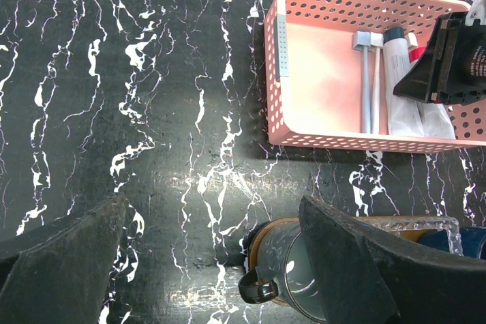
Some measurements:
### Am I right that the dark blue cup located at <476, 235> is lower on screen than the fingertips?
yes

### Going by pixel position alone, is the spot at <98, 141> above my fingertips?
yes

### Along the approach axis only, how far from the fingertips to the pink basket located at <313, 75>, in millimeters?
296

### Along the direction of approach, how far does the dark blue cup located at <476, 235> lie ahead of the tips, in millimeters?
60

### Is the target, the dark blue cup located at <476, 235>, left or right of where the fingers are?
right

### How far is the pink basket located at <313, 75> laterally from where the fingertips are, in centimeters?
right: 14.6

